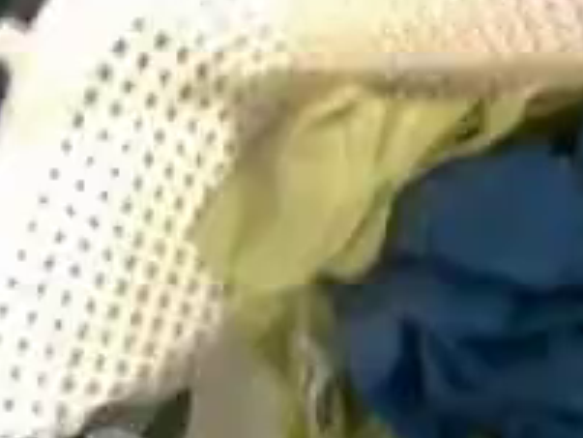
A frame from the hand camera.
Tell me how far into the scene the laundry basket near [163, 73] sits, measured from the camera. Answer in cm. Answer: 47 cm.
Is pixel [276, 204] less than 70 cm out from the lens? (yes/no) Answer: Yes.
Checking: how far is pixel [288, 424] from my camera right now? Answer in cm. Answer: 52 cm.
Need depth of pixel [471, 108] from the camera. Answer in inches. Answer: 19 in.
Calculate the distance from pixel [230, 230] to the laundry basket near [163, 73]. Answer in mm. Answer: 100 mm.
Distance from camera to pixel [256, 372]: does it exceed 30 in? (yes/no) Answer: No.
